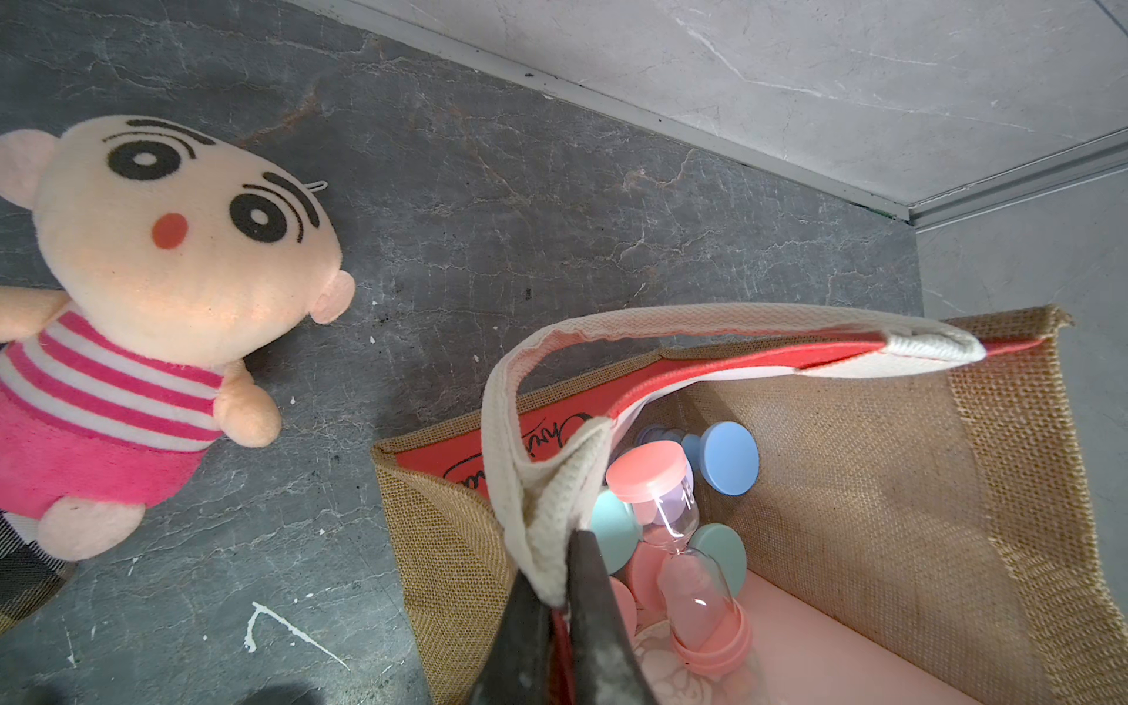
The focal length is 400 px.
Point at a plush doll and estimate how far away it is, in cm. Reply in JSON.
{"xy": [190, 245], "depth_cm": 16.8}
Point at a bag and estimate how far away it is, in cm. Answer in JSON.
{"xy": [914, 515], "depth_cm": 18.9}
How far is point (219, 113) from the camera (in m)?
0.249
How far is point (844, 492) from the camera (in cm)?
21.7
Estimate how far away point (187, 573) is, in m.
0.222
